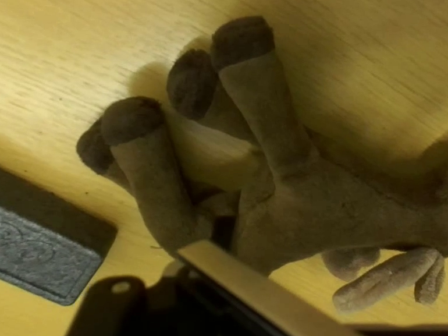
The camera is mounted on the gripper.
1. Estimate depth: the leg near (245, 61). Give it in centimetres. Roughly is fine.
18
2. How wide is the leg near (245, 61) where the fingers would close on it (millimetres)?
25
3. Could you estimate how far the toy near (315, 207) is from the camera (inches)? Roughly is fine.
8
